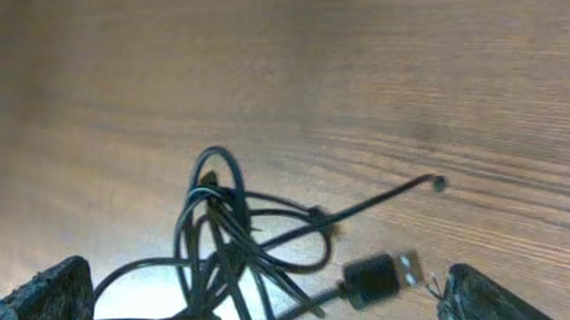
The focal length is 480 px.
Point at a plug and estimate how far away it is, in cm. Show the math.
Pixel: (379, 275)
Edges: (375, 256), (389, 296)
Apparent size = √((389 − 375)² + (296 − 256)²) = 42 px
Actual size ≈ 3.0 cm
Distance = focal length × actual size / apparent size = 480 × 3.0 / 42 = 34.3 cm
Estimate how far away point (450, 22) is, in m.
0.34
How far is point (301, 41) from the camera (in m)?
0.42
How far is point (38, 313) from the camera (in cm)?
7.3
